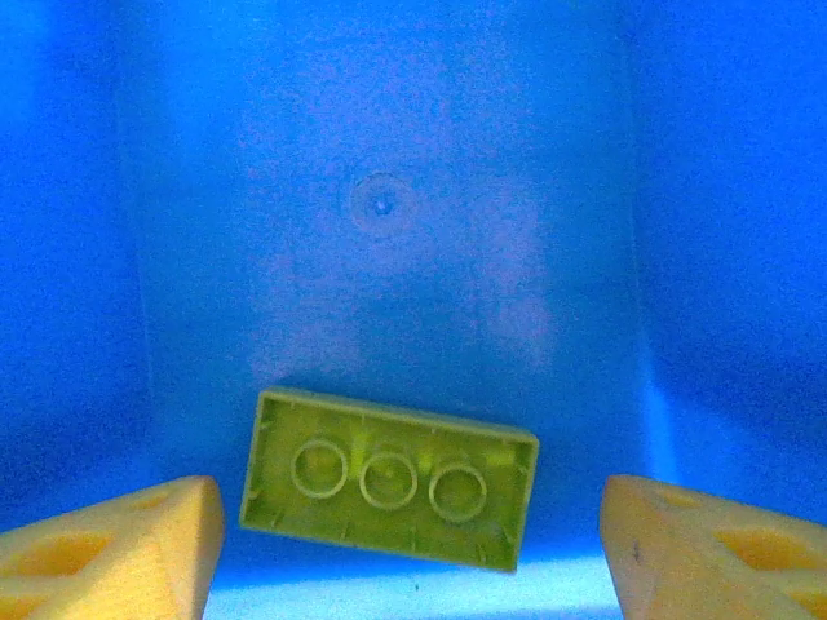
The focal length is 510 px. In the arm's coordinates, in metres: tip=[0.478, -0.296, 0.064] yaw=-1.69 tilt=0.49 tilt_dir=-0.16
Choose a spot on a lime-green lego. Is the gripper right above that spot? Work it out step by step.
Lime-green lego: pixel (388, 478)
Spot straight below the gripper: (407, 477)
Gap right in the picture ≈ -0.004 m
Gap up in the picture ≈ 0.000 m
Picture right, in the arm's axes = (cos(yaw), sin(yaw)) = (cos(-1.69), sin(-1.69)) = (-0.119, -0.993)
Picture up, in the arm's axes = (-sin(yaw), cos(yaw)) = (0.993, -0.119)
Move = gap right × picture right + gap up × picture up = -0.004 × (-0.119, -0.993) + 0.000 × (0.993, -0.119) = (0.000, 0.004) m
Target = tip + move = (0.478, -0.296) + (0.000, 0.004) = (0.478, -0.292) m
Length of the move = √(0.000² + 0.004²) = 0.004 m
Lined up (within 0.02 m)? 0.004 < 0.02, so yes
